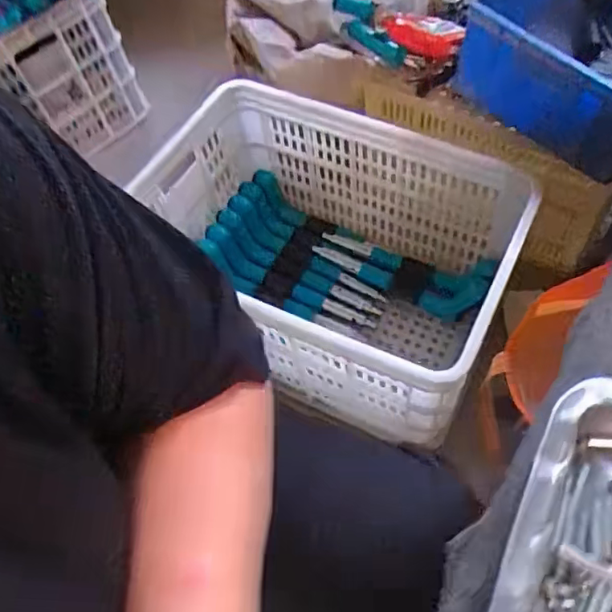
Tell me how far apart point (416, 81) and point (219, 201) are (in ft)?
1.302

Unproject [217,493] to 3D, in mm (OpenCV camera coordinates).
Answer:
(-48, 104, 316)

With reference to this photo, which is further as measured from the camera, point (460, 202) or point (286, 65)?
point (286, 65)

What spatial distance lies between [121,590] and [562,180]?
84.1 cm

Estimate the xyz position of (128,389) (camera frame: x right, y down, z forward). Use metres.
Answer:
(-0.085, 0.041, 0.284)

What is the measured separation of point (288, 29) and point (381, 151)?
17.27 inches

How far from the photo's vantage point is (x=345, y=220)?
1079 mm

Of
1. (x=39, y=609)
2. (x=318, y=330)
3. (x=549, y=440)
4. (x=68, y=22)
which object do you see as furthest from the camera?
(x=68, y=22)

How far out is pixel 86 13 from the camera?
114.6 cm

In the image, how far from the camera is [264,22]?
1094 millimetres

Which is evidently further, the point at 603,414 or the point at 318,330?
the point at 318,330

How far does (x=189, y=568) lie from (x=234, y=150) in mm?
864

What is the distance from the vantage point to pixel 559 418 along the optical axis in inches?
10.10

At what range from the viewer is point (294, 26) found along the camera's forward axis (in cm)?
110.7

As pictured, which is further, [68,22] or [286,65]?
[68,22]

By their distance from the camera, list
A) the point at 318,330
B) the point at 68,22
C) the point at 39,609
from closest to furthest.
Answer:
the point at 39,609, the point at 318,330, the point at 68,22

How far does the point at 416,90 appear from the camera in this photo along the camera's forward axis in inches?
36.59

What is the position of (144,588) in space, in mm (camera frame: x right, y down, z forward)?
(-85, 151, 309)

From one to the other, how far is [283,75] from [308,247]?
317mm

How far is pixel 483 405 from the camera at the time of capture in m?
0.660

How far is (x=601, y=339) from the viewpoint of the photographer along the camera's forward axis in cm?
31.6

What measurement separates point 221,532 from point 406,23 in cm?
79.2

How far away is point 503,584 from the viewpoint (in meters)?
0.222
